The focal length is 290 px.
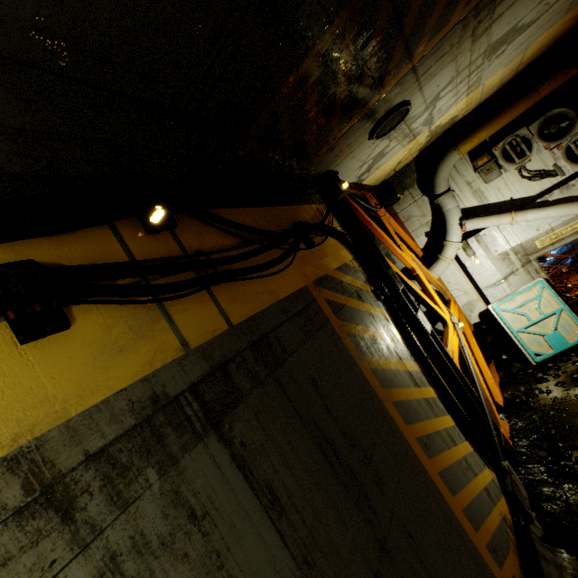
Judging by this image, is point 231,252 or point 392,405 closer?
point 231,252

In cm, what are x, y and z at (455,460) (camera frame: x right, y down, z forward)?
(222, 228, 386)

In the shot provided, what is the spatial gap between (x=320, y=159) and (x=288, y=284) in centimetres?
303

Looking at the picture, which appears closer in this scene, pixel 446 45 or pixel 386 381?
pixel 386 381

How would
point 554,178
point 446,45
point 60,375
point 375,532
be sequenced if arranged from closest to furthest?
point 60,375 → point 375,532 → point 446,45 → point 554,178

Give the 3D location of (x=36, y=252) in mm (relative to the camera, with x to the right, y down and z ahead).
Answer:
(-1347, -195, 1542)

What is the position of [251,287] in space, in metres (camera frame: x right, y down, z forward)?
(-0.34, -0.01, 2.64)

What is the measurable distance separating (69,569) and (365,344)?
3.15 m

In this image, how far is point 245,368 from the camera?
7.02 ft

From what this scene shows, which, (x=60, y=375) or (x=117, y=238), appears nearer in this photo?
(x=60, y=375)

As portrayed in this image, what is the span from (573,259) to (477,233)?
7.62 metres

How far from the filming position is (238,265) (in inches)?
105

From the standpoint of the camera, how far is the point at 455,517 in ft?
10.4

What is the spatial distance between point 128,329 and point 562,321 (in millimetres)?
10704

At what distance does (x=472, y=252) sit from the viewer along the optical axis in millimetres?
9008

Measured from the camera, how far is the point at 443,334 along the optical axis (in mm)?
7164

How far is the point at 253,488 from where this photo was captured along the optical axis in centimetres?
175

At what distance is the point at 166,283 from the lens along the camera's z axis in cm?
194

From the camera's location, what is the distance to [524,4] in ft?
14.0

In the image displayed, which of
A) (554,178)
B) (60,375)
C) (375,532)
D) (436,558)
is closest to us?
(60,375)

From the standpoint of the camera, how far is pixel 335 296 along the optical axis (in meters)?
3.72

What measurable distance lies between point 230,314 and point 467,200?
954 cm

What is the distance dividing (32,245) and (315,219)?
3.57 metres
